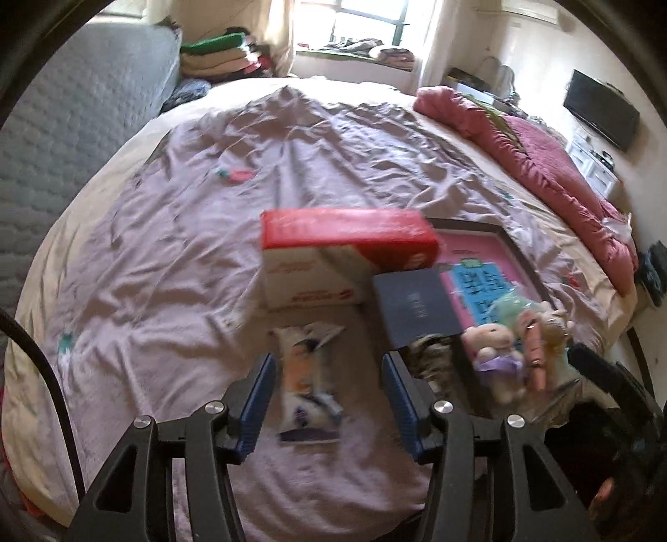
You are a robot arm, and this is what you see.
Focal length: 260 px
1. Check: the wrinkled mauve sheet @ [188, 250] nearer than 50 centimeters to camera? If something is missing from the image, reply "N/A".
yes
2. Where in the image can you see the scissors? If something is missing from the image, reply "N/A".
N/A
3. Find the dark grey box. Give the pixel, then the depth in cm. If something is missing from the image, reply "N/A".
[417, 309], 21.9 centimeters
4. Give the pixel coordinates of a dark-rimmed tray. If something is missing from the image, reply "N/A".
[492, 227]
